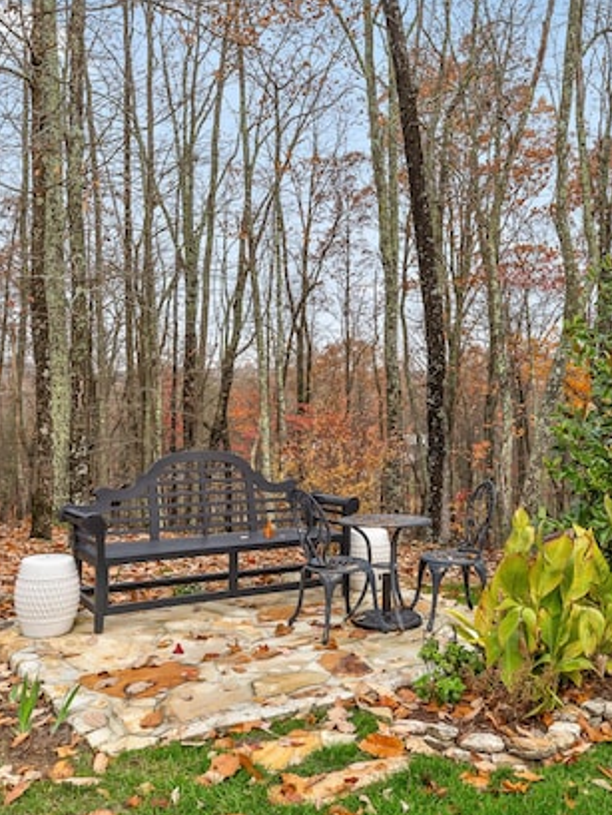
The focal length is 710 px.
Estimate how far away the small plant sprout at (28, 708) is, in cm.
299.0
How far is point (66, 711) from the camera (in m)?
2.947
